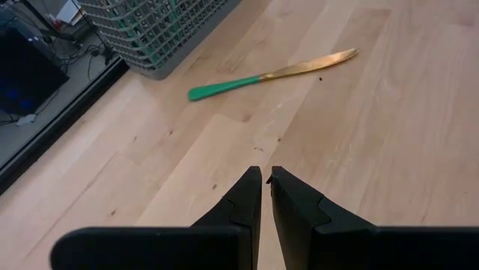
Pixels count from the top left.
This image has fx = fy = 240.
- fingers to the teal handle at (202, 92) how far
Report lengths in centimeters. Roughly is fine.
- 24 centimeters
